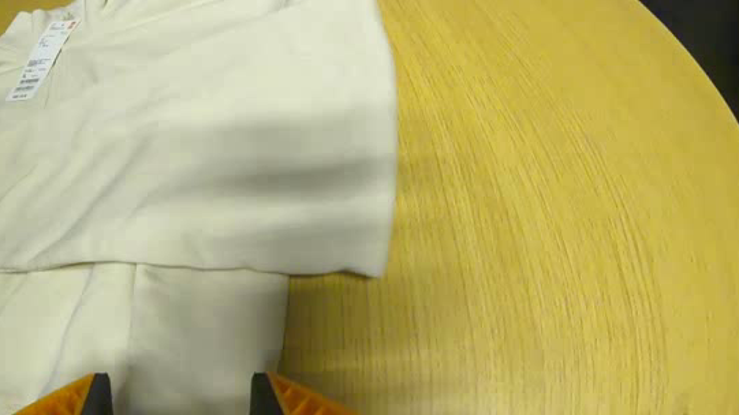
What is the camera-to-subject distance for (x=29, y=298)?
178 mm

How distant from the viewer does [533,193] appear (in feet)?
0.785

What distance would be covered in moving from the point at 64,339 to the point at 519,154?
0.889 feet

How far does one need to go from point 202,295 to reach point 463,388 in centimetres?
13.2

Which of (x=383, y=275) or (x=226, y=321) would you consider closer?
(x=226, y=321)

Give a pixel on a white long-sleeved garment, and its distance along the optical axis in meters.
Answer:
(115, 336), 0.166 meters

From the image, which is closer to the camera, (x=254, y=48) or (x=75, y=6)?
(x=254, y=48)

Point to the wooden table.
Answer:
(566, 172)

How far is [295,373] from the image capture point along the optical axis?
185mm

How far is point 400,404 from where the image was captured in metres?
0.180

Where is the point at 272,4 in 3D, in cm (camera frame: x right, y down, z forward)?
(-6.3, -18.3, 31.3)

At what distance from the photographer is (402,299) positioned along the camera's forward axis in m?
0.206

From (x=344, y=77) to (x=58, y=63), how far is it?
0.875 ft

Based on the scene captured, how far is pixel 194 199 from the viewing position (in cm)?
20.4

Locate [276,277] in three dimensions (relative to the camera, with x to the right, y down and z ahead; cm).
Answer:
(-4.2, 3.7, 19.9)

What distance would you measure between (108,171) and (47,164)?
63 millimetres

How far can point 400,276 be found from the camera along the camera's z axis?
0.696 feet

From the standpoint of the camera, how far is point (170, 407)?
15.3 centimetres
